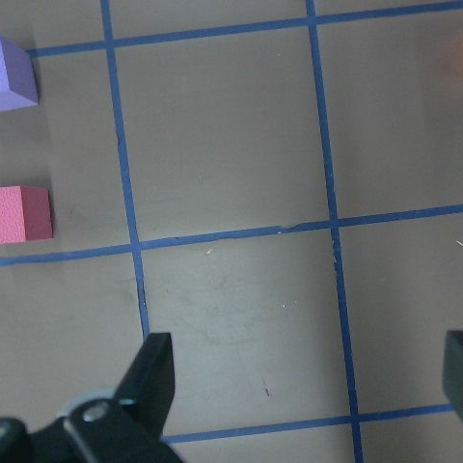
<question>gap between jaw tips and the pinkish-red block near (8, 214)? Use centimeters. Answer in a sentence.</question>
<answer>The Euclidean distance from the gripper fingertips to the pinkish-red block near (8, 214) is 44.3 centimeters.</answer>
